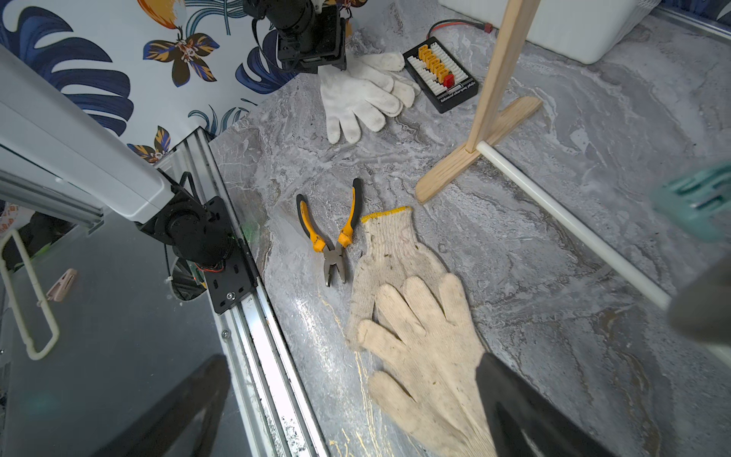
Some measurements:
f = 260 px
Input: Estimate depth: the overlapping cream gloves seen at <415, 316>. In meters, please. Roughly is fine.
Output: 0.32 m
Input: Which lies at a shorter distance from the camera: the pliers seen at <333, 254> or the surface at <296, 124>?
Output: the pliers seen at <333, 254>
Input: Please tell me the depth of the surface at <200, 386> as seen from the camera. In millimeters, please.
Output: 80 mm
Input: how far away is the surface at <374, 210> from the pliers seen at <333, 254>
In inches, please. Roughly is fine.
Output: 4 in
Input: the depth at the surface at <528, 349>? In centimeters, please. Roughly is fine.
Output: 28 cm
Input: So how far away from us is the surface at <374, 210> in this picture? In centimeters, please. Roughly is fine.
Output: 40 cm
